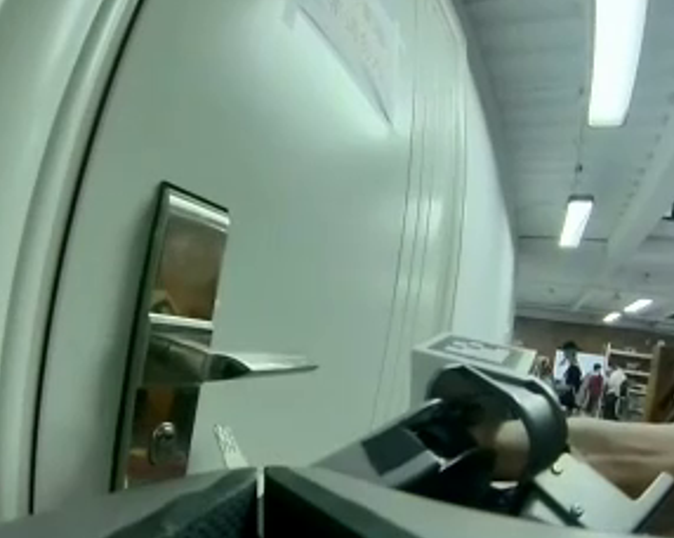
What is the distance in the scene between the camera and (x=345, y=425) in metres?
0.532

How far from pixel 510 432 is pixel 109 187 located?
0.274 m

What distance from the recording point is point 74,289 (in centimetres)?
18.7

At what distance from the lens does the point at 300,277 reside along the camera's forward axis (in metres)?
0.406

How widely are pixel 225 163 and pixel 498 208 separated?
82.92 inches

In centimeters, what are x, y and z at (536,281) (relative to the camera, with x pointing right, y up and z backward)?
(228.8, -12.2, -399.3)

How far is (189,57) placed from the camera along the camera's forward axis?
0.259 meters

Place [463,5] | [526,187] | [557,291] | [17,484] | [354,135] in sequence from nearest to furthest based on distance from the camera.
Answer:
[17,484]
[354,135]
[463,5]
[526,187]
[557,291]

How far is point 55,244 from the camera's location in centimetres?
17.6

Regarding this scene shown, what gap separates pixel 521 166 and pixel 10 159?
3.109 metres

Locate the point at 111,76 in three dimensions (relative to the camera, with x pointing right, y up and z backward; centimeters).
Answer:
(-15.0, 14.0, -20.3)

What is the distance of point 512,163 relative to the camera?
2.696 meters

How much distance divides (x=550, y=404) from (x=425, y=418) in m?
0.058

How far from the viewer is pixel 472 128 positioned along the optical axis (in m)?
1.361

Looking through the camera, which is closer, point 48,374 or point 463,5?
point 48,374

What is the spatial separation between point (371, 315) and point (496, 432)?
1.389 ft

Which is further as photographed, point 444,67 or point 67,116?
point 444,67

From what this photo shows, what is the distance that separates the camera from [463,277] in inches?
48.21

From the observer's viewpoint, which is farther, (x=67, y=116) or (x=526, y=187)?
(x=526, y=187)

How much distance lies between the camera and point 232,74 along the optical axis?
30.1 cm

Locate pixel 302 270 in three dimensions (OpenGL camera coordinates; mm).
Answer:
(-39, -1, -408)

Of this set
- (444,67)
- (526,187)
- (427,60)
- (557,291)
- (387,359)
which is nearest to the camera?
(387,359)

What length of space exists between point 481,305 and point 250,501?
1.750 meters
